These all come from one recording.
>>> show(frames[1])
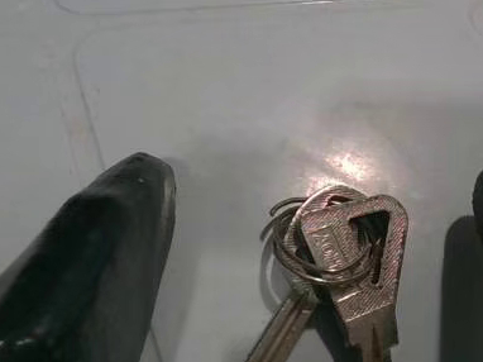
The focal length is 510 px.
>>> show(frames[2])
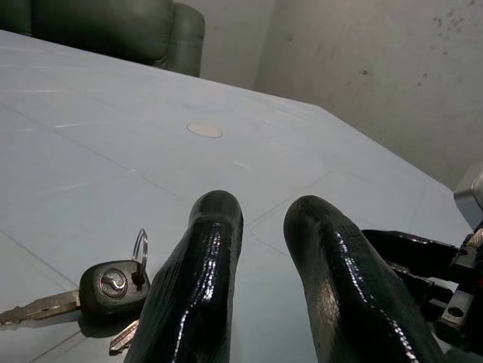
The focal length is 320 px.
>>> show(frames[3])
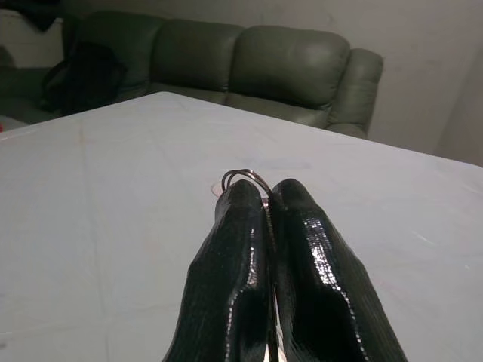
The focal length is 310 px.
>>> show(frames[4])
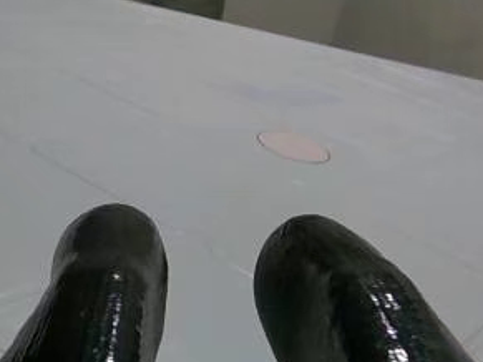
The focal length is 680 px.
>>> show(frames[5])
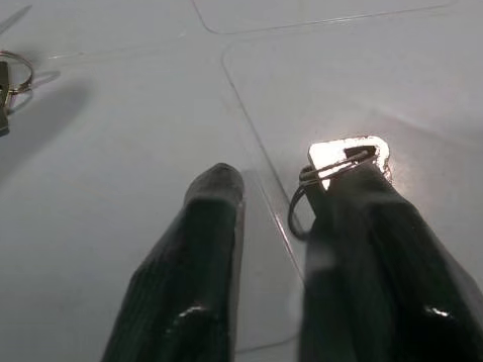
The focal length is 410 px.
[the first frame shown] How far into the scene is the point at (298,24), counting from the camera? approx. 0.135 metres
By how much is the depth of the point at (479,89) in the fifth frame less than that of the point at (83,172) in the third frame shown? 0.245 metres
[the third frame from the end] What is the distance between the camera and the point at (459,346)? approx. 0.217 metres
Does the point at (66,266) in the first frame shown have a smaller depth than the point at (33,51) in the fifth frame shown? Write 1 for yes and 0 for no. 1
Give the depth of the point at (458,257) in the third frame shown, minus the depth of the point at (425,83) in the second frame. -0.482 metres
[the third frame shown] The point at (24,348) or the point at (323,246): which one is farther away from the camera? the point at (24,348)
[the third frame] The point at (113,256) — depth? approx. 0.258 metres
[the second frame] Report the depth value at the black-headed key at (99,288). approx. 0.153 metres
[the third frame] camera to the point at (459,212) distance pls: approx. 0.408 metres
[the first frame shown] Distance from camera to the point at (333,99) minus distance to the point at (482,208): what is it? approx. 0.031 metres
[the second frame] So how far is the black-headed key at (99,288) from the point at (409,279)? approx. 0.170 metres
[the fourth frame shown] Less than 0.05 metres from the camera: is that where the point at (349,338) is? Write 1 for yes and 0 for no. 0
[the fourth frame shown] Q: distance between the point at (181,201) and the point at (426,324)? approx. 0.263 metres
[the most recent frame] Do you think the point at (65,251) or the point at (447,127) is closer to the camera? the point at (65,251)
